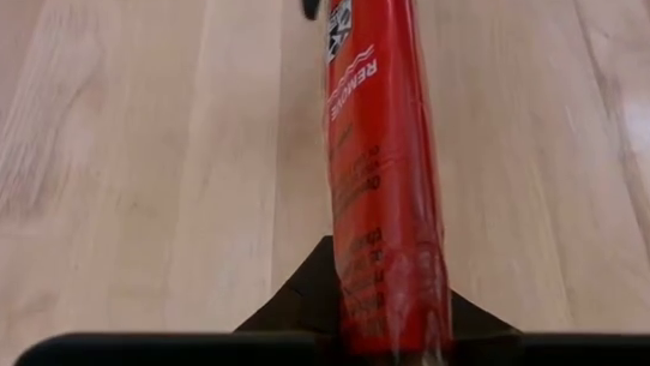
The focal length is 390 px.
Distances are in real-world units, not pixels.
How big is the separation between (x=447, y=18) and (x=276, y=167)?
14.6 cm

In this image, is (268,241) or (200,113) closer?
(268,241)

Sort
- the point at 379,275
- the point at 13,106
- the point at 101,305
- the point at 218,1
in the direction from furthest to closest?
the point at 218,1
the point at 13,106
the point at 101,305
the point at 379,275

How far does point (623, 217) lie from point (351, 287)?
205 mm

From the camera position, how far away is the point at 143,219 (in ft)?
0.60

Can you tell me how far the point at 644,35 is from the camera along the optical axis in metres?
0.25

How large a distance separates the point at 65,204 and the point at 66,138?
36 mm

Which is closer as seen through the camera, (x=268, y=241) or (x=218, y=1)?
(x=268, y=241)

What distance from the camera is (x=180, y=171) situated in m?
0.20

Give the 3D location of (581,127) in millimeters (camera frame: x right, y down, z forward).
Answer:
(145, -31, 222)

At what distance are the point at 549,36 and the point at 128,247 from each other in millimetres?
270

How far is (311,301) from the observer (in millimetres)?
69

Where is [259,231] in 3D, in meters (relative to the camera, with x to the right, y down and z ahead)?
(-0.032, 0.023, 0.186)

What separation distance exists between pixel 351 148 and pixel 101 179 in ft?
0.54

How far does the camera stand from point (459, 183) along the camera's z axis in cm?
20.4

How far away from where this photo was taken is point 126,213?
184 millimetres

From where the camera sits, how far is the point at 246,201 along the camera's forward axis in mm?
191

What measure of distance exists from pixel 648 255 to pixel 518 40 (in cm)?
14.0

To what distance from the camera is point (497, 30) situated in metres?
0.24

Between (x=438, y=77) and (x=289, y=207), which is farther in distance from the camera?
(x=438, y=77)

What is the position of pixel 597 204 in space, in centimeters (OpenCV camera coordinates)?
(14.3, 1.1, 20.5)

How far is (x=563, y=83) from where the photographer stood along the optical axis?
9.15 inches

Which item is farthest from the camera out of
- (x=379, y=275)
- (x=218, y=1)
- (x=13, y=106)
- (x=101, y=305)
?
(x=218, y=1)
